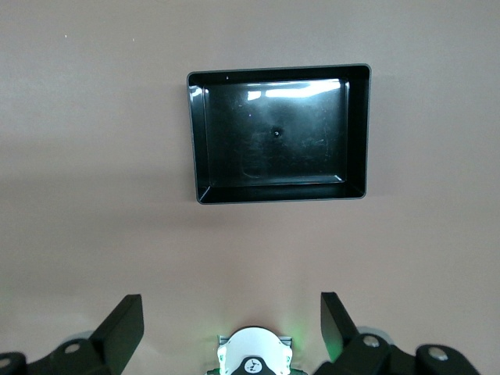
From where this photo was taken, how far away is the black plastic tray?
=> about 64.0 centimeters
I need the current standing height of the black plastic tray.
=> about 6.3 centimeters
